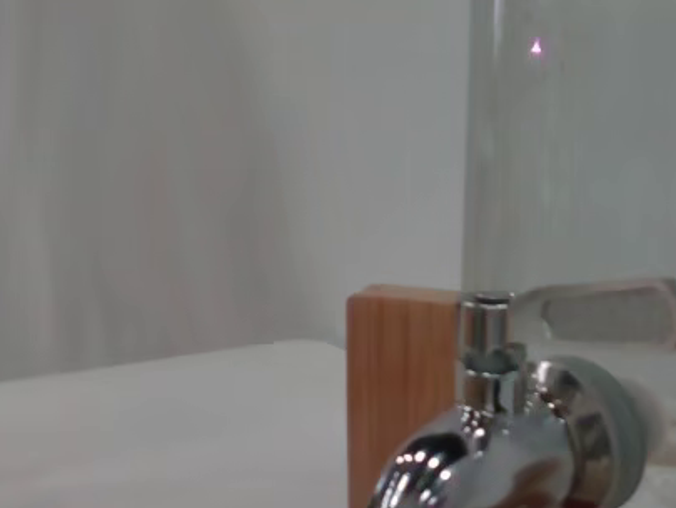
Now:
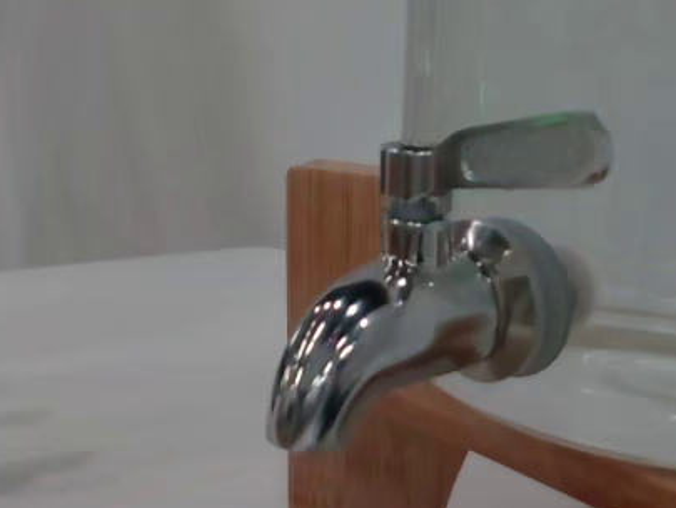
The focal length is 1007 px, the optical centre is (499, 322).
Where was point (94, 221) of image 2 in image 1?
[130, 314]
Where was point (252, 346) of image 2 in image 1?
[296, 447]
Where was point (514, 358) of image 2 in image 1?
[591, 498]
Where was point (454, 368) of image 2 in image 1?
out of view
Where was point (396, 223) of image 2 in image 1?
[472, 373]
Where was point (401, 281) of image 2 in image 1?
[479, 431]
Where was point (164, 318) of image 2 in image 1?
[208, 420]
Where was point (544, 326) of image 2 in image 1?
[620, 467]
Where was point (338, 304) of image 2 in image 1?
[419, 457]
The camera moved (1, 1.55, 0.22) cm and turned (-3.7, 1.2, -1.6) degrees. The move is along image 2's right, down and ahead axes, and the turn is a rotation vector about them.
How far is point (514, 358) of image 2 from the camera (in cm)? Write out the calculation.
In image 1: (591, 498)
Lens distortion: small
Corrected for the turn = (591, 498) rotated by (3.7, -1.2, 1.6) degrees = (565, 434)
Parallax in y = 434 - 358 = 76 px
Pixels from centre = 434 - 322 = 112 px
Depth = (focal length * move down - pixels from centre * move ahead) / parallax = (1007 * 1.55 - 112 * 0.22) / 76 = (1560.85 - 24.64) / 76 = 1536.21 / 76 = 20.2 cm
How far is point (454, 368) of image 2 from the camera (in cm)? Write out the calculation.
In image 1: out of view, so can't triangulate
Depth by eye ~ 19.8 cm
